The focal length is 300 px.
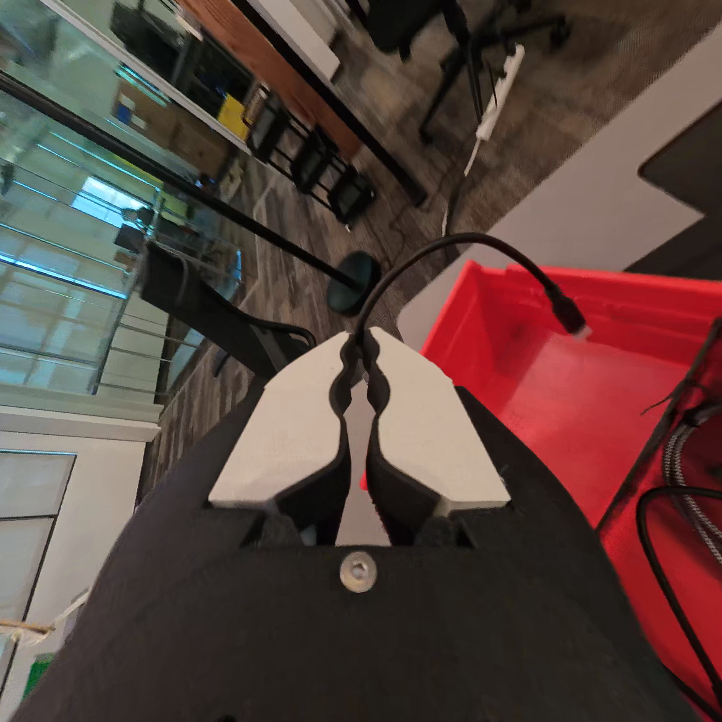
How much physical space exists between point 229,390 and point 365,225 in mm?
1852

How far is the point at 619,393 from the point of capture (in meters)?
0.232

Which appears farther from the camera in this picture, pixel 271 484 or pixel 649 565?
pixel 649 565

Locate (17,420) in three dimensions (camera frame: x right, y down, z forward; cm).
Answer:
(-382.7, 66.0, 337.5)

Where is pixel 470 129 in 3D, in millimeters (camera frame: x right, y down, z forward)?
(522, -1107, 1446)

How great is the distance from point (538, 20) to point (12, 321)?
6037 millimetres

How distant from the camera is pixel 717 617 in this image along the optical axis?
17.5 centimetres

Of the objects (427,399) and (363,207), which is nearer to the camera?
(427,399)

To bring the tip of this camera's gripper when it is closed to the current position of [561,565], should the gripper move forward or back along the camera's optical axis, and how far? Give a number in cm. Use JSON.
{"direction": "back", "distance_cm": 8.9}

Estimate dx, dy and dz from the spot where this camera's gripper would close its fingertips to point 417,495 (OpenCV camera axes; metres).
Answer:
(0.012, 0.040, -0.077)

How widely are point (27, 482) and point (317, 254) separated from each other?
163.50 inches

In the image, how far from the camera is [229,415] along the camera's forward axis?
0.084 meters

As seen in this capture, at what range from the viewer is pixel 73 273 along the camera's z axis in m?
4.900

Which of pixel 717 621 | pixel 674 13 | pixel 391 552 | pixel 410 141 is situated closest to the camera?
pixel 391 552

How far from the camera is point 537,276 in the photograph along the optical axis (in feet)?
0.502

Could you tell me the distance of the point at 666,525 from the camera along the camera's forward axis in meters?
0.198

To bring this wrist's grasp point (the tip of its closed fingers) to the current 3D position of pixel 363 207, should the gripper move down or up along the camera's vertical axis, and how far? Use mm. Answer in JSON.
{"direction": "up", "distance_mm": 950}

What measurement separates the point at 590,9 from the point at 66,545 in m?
5.595

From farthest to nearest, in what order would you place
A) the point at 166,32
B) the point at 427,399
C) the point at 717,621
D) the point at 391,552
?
the point at 166,32 > the point at 717,621 > the point at 427,399 > the point at 391,552

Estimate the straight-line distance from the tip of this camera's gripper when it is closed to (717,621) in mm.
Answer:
262

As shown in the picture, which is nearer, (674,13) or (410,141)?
(674,13)

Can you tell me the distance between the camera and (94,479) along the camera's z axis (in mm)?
3689

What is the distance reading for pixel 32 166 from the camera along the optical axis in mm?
3879

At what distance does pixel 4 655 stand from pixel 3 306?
392.5 centimetres

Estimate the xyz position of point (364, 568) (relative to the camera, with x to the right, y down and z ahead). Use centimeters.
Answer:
(0.1, 3.5, 5.1)

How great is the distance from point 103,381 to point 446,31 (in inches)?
199.62

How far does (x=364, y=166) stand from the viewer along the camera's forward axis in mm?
2071
